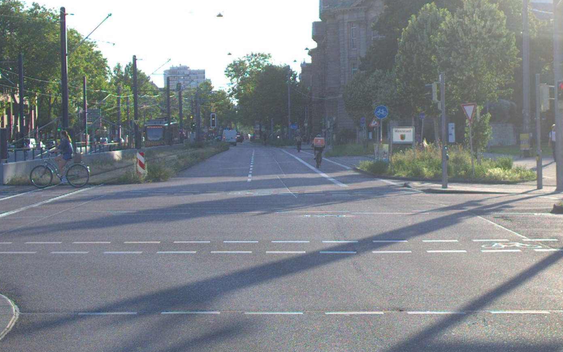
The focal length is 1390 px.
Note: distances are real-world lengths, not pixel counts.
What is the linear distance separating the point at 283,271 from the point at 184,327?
4.70m

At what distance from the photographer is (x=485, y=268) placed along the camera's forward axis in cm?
1615

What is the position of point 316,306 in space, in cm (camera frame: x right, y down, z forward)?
(32, 117, 1254)

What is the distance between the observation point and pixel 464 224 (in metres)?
23.6

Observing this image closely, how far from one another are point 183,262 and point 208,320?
526cm

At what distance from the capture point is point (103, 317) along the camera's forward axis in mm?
11883

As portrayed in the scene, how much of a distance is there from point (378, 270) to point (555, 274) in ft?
6.48

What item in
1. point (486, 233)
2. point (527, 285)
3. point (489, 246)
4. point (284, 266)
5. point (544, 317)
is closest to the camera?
point (544, 317)

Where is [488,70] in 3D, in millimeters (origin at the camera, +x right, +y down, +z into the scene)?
(8246, -4194, 55478)

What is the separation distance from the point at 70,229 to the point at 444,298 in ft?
35.0

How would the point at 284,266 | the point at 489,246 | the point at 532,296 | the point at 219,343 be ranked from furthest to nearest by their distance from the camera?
the point at 489,246, the point at 284,266, the point at 532,296, the point at 219,343

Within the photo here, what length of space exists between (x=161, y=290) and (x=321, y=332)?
3.25 m

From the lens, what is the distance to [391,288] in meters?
14.0

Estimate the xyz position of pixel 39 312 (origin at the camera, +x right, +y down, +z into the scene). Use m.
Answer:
(-2.11, 1.18, 12.16)

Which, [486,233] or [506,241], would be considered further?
[486,233]

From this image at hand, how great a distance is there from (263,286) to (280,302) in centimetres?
140

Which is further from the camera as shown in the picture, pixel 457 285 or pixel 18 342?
pixel 457 285

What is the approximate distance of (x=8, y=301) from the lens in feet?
41.7

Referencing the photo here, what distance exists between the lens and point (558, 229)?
2224cm

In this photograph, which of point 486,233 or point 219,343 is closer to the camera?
point 219,343

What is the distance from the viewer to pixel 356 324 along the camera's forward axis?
37.4 feet

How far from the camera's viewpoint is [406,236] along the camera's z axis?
827 inches

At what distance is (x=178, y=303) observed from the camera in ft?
42.1
